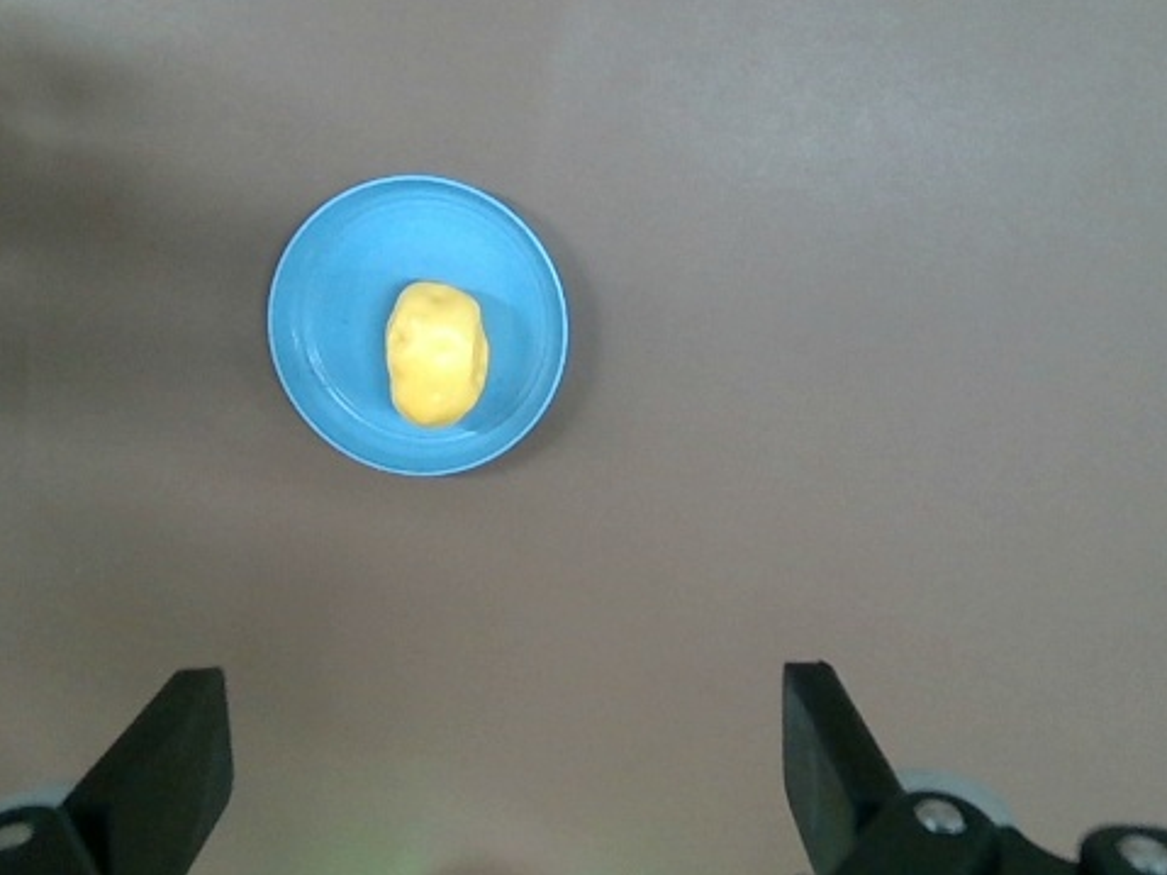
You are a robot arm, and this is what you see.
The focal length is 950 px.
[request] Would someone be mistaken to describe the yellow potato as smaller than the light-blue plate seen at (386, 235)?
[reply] no
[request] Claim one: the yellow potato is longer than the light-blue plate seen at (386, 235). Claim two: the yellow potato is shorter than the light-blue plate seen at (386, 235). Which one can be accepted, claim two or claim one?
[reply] claim two
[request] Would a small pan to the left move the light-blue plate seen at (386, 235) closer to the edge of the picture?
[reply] no
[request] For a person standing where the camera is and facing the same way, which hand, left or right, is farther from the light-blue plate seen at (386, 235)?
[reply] right
